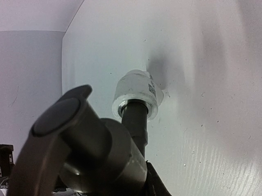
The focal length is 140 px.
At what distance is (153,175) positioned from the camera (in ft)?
0.25

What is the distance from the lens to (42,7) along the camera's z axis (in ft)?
1.43

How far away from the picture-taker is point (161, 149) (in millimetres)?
163

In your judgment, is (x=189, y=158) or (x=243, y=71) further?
(x=189, y=158)

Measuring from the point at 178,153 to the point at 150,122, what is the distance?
0.05 meters

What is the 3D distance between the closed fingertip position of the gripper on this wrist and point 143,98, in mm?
53

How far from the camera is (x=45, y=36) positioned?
0.66m

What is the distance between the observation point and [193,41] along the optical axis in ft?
0.39

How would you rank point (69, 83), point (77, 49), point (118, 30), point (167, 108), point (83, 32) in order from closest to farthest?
point (167, 108) → point (118, 30) → point (83, 32) → point (77, 49) → point (69, 83)

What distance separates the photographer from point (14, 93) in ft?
1.90

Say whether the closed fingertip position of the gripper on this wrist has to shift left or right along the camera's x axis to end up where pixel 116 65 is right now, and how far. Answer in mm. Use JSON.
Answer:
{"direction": "left", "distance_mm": 23}

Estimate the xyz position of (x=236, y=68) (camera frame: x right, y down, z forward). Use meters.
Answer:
(0.087, -0.024, 0.088)

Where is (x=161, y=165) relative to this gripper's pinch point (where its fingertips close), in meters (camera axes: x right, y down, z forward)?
(0.040, 0.036, 0.070)

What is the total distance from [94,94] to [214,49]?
266 mm

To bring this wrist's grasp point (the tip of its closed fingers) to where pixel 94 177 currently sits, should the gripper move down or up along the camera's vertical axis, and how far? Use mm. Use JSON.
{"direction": "up", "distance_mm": 21}

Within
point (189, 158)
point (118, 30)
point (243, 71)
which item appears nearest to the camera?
point (243, 71)

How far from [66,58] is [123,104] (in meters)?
0.58

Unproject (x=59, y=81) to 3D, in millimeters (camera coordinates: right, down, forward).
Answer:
(-377, -96, 716)

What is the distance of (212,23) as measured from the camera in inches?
3.90

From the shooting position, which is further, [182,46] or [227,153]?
[182,46]

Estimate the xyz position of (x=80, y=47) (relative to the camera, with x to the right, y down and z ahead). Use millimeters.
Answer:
(-150, -160, 407)

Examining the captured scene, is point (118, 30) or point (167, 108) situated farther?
point (118, 30)

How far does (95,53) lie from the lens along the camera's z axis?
306 mm

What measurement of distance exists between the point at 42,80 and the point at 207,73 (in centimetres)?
77.1

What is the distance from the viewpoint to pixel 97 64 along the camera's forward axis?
300 mm

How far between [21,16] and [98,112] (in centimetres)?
62.2

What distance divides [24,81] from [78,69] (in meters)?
0.42
